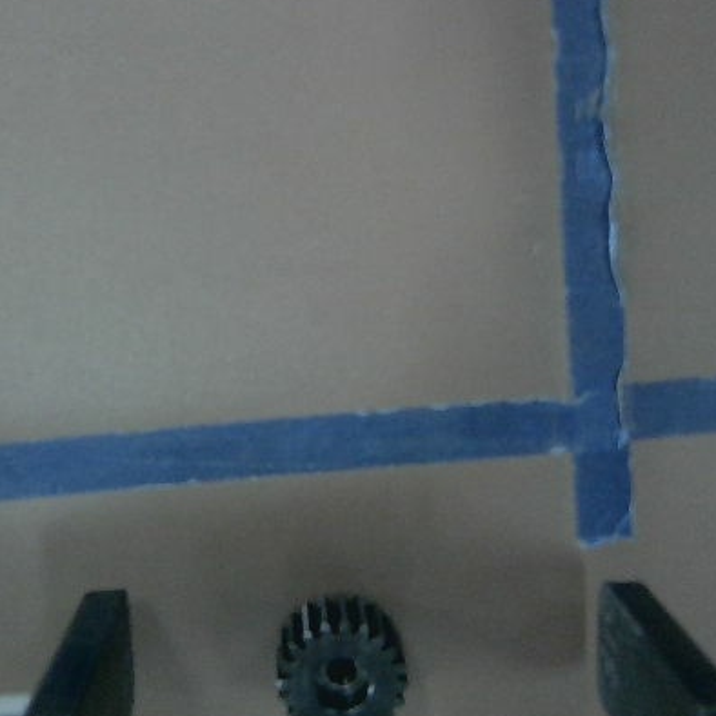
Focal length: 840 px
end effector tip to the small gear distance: 1.9 cm
